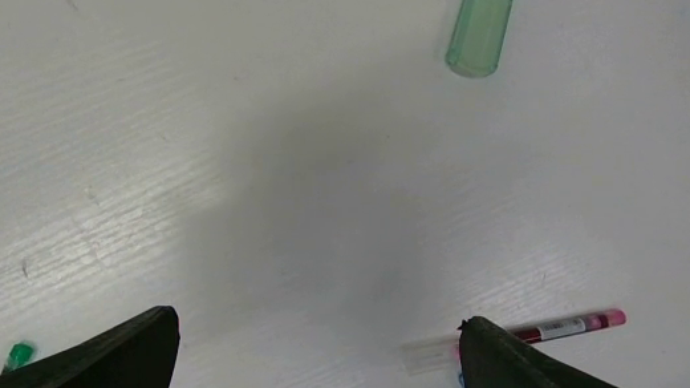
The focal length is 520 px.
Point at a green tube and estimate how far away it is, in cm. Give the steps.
Pixel: (474, 51)
Endpoints: (462, 1), (509, 12)
Size in pixels = sqrt((509 - 462)^2 + (12 - 1)^2) = 48 px
True size: about 2.6 cm
Depth = focal length * true size / size in pixels = 520 * 2.6 / 48 = 28.2 cm
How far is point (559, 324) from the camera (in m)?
0.312
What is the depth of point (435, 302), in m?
0.299
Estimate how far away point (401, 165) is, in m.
0.283
